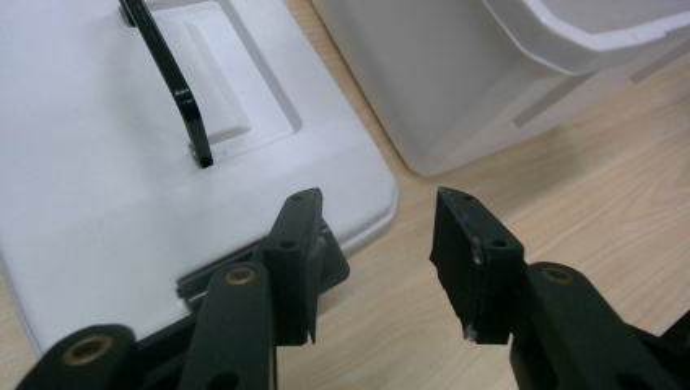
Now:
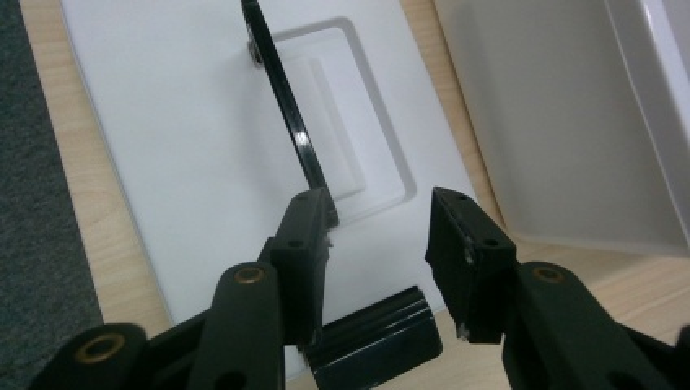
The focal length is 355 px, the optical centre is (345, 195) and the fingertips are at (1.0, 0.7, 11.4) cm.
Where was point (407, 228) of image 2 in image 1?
[297, 161]
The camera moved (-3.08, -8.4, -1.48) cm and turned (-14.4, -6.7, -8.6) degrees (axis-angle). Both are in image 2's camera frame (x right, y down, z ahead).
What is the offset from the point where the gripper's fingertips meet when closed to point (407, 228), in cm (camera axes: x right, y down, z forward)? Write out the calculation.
Same point in image 1: (297, 161)
Lens distortion: small
Corrected for the turn = (297, 161) rotated by (14.4, 6.7, 8.6) degrees = (350, 63)
Parallax in y = 63 − 228 = -165 px
Pixels from centre = 63 − 195 = -132 px
Depth = (focal length × move down − pixels from centre × move ahead) / parallax = (355 × (-8.4) − (-132) × (-1.48)) / (-165) = (-2982 − 195.36) / (-165) = -3177.36 / (-165) = 19.3 cm
Right of the camera = (x − centre x) × depth / focal length = (407 − 345) × 19.3 / 355 = 3.4 cm
Down from the camera = (y − centre y) × depth / focal length = (228 − 195) × 19.3 / 355 = 1.8 cm
Offset = (right, down, depth) − fingertips = (3.4, 1.8, 19.3) − (1.0, 0.7, 11.4) = (2.4, 1.1, 7.9) cm
Is that point where the fingertips would close? no
